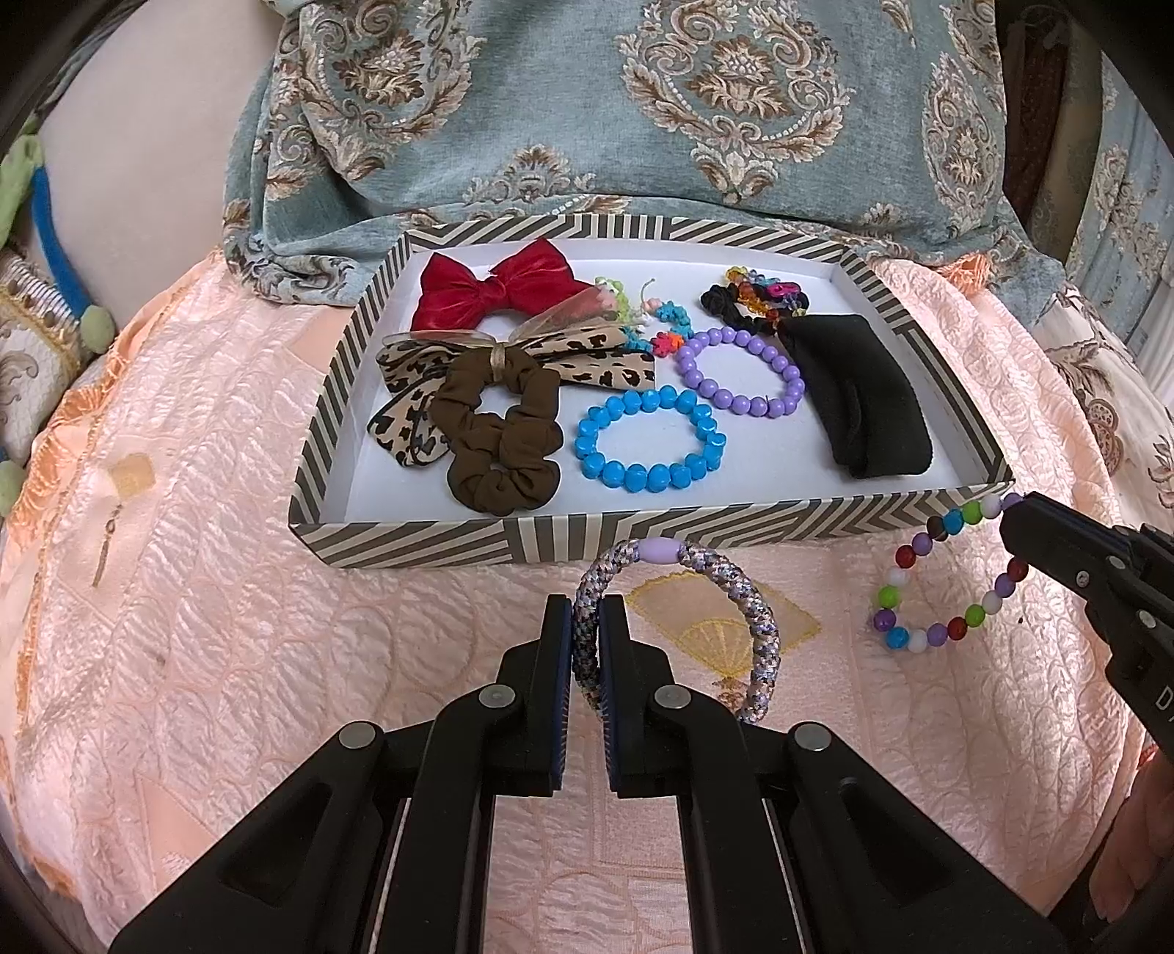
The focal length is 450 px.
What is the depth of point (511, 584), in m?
0.162
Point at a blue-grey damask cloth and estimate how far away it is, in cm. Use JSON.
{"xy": [808, 144], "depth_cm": 27.8}
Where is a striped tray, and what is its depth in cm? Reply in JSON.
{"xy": [385, 528], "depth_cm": 13.3}
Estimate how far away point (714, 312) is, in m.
0.252
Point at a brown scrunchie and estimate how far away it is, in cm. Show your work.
Pixel: (527, 435)
Edges: (444, 433), (559, 427)
Size in pixels = sqrt((559 - 444)^2 + (433 - 427)^2) = 115 px
True size: about 4.8 cm
Distance = focal length * true size / size in pixels = 450 * 4.8 / 115 = 18.8 cm
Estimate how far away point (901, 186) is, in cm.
28.5
